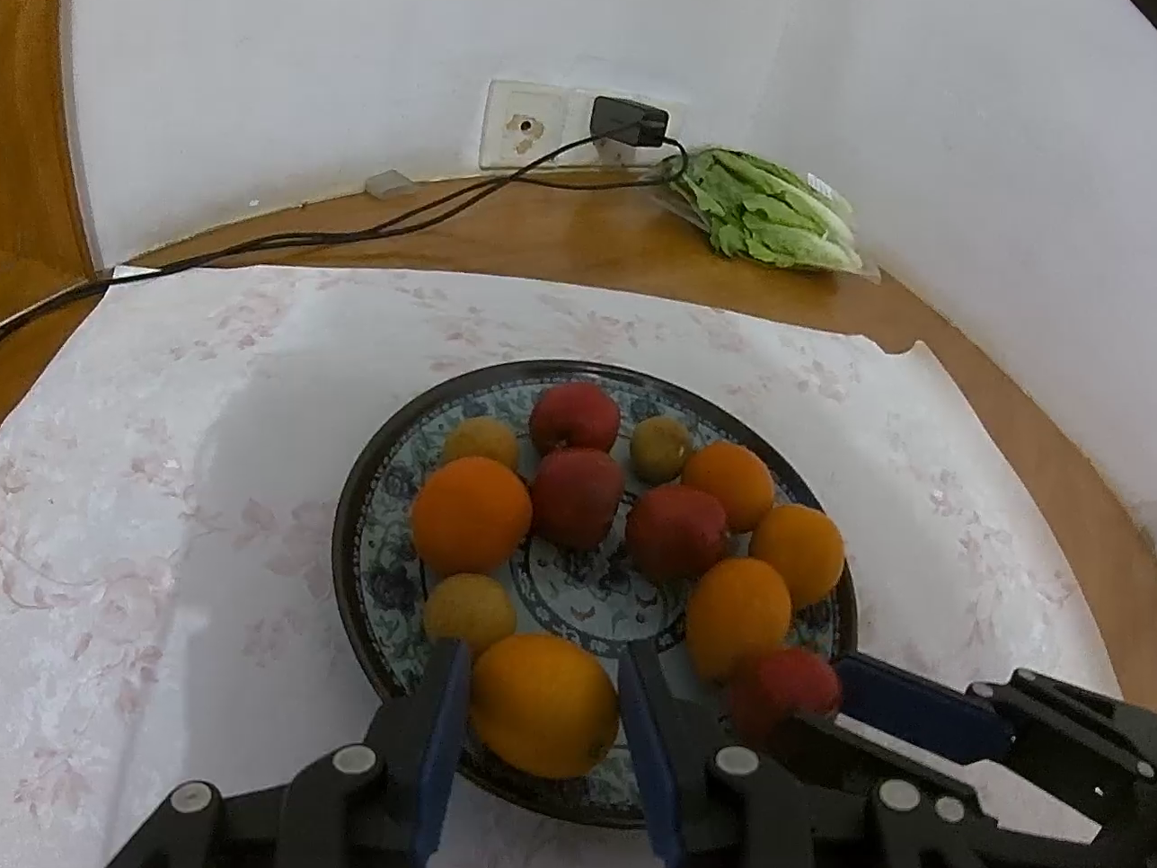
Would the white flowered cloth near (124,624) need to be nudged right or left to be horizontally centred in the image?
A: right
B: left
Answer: A
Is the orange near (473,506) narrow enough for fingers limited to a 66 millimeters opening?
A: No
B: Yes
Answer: B
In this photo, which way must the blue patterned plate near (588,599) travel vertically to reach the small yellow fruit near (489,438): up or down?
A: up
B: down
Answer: A
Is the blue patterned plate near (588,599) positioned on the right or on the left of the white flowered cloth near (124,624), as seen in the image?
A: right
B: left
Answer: A
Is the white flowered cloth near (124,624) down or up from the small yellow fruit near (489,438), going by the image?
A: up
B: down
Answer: B
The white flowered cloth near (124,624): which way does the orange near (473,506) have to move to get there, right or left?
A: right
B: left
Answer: B
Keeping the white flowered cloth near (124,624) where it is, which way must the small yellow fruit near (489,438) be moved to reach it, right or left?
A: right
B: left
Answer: B
